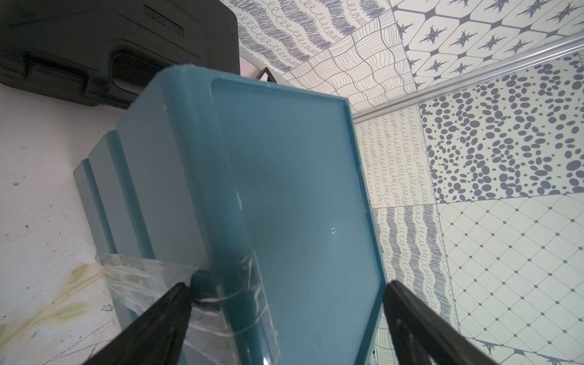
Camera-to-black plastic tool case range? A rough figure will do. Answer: The depth is 18 centimetres.
